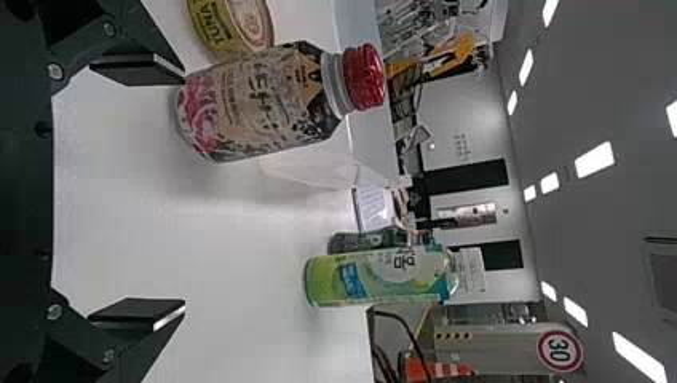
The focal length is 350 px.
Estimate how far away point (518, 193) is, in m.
6.253
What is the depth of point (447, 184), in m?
6.058
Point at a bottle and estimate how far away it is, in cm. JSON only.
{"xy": [264, 104], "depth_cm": 20.4}
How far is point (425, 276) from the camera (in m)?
0.318
